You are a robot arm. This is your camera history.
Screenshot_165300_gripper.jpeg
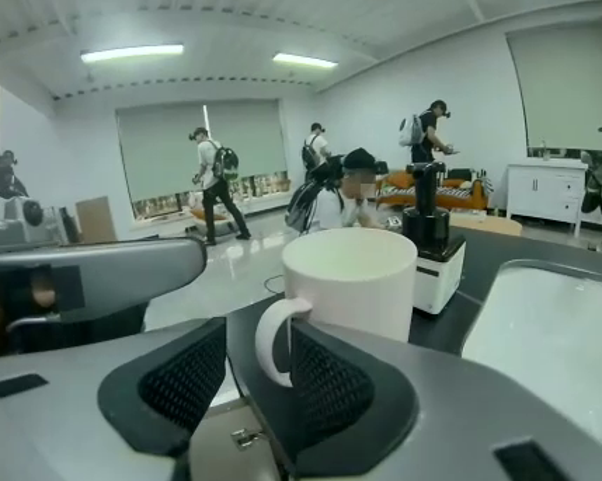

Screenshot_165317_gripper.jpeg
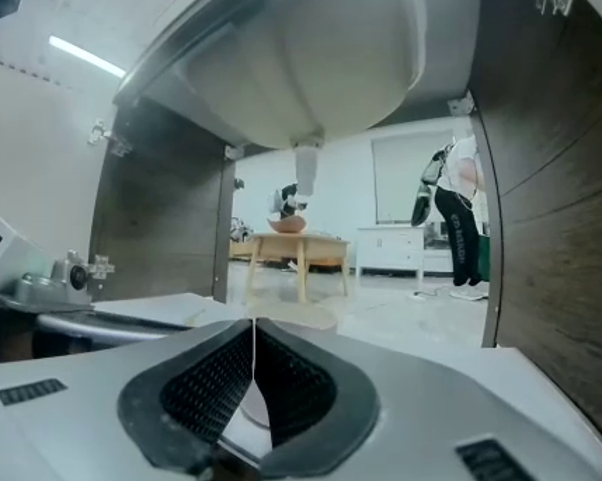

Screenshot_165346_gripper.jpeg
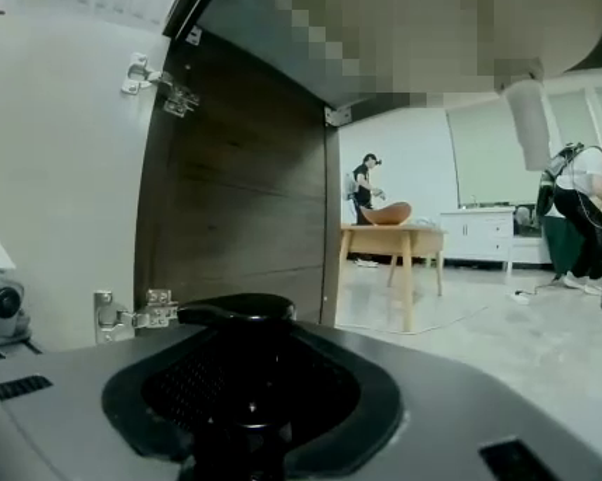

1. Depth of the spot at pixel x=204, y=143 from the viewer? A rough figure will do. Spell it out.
twenty-six centimetres
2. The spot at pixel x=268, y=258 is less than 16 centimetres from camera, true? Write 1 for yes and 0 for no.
0
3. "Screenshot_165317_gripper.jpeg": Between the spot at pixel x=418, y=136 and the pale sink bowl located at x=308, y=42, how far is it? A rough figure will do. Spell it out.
four hundred thirty-five centimetres
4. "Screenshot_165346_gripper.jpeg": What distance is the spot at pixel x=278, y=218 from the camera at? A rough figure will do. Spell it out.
thirty-eight centimetres
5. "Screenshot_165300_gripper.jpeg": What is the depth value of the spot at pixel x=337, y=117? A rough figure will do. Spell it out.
four hundred twenty-seven centimetres
